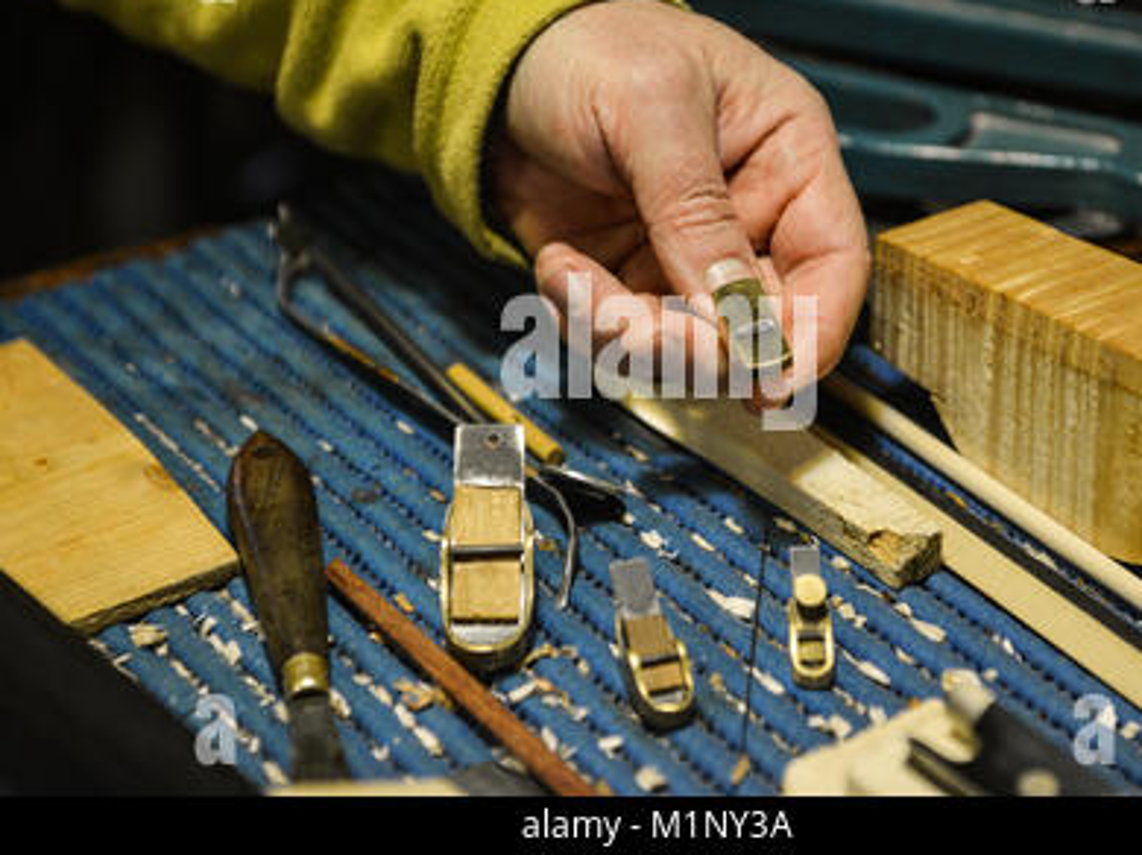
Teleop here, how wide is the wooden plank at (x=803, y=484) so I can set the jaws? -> ~2.9 centimetres
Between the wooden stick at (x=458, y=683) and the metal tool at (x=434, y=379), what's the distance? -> ~18.3 centimetres
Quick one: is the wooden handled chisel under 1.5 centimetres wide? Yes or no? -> No
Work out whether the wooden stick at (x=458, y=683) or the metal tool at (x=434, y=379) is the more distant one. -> The metal tool
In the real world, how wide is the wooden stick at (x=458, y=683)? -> ~0.9 centimetres
